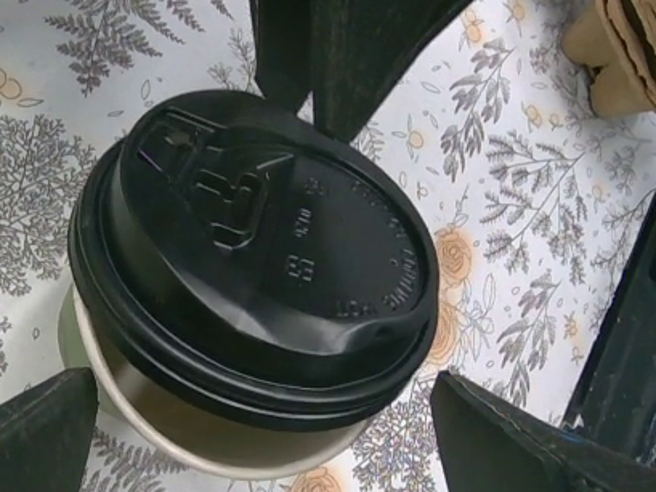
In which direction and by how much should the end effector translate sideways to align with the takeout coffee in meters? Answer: The left/right gap between the gripper fingers and the takeout coffee measures 0.003 meters to the left.
